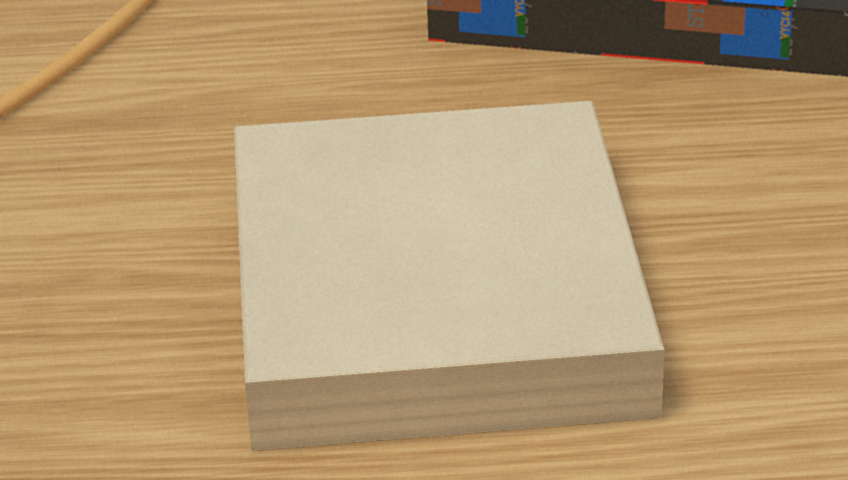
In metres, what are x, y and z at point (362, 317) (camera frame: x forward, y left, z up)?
(0.537, 0.014, -0.018)

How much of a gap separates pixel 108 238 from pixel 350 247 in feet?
0.26

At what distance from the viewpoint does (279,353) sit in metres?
0.53

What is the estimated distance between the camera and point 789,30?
2.153ft

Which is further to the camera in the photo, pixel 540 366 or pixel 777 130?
pixel 777 130

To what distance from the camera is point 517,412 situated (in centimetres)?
53.1

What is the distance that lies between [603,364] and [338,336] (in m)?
0.06

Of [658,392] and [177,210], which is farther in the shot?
[177,210]

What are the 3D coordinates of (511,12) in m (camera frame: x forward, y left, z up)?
(0.673, -0.026, 0.067)

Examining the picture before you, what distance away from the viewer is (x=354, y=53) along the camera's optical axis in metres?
0.68

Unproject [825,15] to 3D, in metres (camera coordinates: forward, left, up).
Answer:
(0.651, -0.114, 0.064)

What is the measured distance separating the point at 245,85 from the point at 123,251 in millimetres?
87

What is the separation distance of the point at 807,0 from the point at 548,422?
0.600 ft

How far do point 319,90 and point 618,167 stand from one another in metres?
0.09

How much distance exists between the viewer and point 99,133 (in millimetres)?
647

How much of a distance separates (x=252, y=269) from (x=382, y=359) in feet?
0.16

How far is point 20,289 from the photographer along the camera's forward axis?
587mm

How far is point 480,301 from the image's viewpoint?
541 mm

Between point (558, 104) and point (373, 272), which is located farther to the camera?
point (558, 104)

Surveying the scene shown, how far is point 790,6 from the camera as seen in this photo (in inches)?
25.70

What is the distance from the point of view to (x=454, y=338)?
52.9 cm
